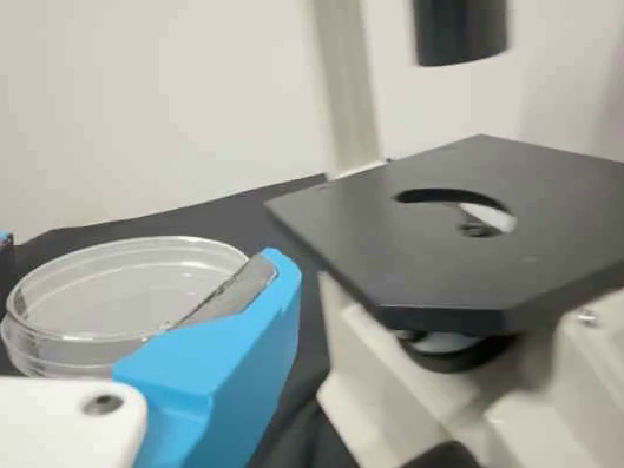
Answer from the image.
Point (179,199) appears at a camera distance of 35.3 inches.
Point (362,436) appears at a camera distance of 13.9 inches.
Point (512,344) appears at a camera distance of 10.6 inches.
Point (168,171) appears at a camera distance of 34.4 inches.
